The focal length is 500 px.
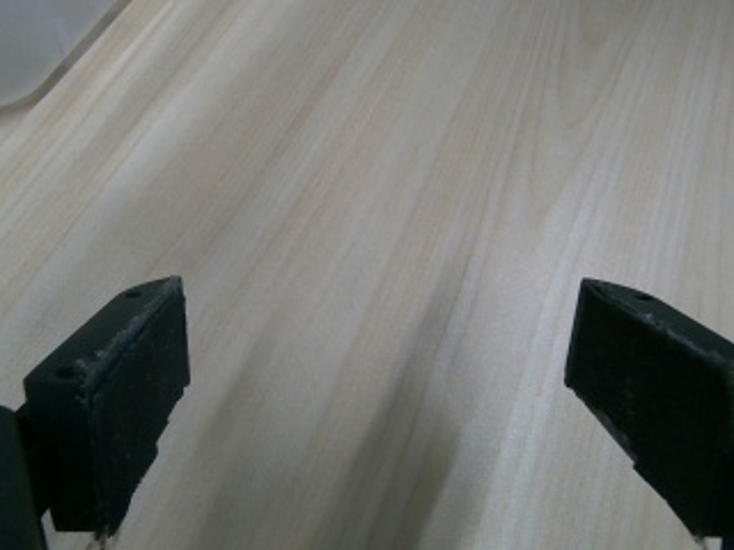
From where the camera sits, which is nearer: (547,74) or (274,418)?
(274,418)

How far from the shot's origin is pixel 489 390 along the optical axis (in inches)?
5.32

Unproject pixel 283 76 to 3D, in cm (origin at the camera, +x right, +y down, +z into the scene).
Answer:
(-2.8, -6.5, 16.2)

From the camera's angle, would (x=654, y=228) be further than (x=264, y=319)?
Yes

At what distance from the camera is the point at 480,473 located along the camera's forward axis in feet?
0.41

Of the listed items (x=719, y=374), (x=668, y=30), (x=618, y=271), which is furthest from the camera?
(x=668, y=30)

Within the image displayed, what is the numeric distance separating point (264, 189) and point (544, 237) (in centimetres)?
8.7

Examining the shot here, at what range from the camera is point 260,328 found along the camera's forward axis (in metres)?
0.13

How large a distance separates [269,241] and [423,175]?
0.05 metres

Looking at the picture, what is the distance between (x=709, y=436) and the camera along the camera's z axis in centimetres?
6.9

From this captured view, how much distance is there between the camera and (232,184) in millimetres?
144

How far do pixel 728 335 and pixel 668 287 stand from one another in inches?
0.84

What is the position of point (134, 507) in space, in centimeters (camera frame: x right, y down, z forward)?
(-5.3, 5.3, 10.9)

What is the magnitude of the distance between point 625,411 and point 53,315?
128 millimetres

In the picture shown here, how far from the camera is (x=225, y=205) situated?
14.1 cm

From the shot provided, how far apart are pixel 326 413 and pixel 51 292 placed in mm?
78

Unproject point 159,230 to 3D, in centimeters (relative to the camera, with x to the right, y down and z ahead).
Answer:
(-5.8, -1.2, 13.4)

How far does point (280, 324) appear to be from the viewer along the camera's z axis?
5.16 inches

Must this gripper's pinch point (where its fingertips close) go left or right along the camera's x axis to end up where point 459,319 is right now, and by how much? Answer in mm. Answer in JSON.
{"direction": "right", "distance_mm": 23}

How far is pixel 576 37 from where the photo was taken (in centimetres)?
19.5

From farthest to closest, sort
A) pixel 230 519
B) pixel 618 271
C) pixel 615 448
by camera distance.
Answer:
1. pixel 618 271
2. pixel 615 448
3. pixel 230 519

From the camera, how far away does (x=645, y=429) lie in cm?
8.0

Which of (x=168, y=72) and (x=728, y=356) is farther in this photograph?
(x=168, y=72)

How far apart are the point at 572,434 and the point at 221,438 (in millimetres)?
91

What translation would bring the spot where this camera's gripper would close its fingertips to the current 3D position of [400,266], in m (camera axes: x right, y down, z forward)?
(0.007, -0.009, 0.031)

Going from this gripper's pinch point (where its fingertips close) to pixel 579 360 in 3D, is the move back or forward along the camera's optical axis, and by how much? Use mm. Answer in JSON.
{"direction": "back", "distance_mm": 18}

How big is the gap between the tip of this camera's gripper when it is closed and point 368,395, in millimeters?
29
